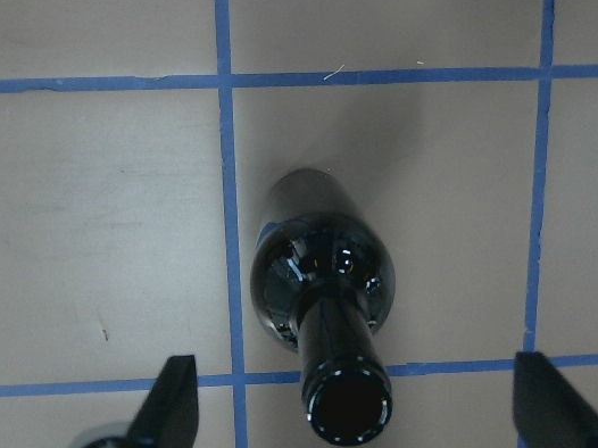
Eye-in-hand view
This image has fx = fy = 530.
**Question:** Lateral shift needed to align the end effector with the bottle? Tell me briefly.
**Answer:** 8 mm left to line up with the bottle.

**Question:** What forward distance along the gripper's axis separates the fingertips from the bottle? Tell me briefly.
**Answer:** Still 71 mm.

